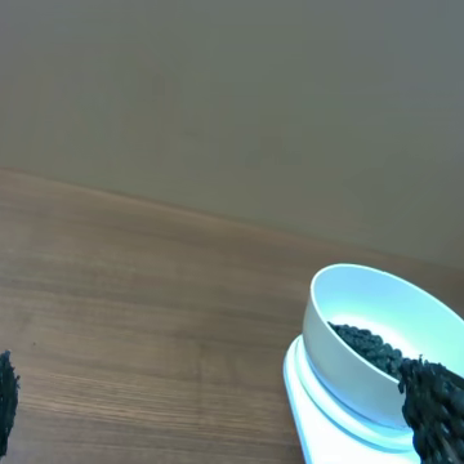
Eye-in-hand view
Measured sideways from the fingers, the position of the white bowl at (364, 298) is 15 cm right.
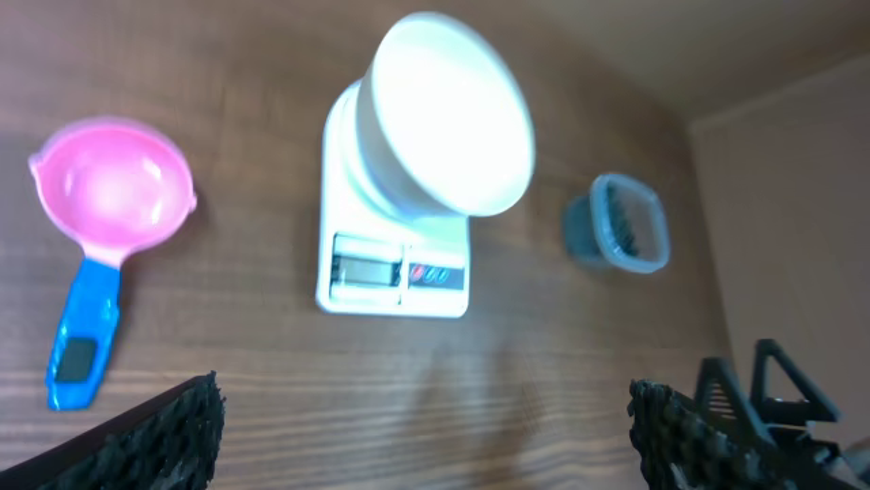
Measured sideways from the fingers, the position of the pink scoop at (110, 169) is 20 cm left.
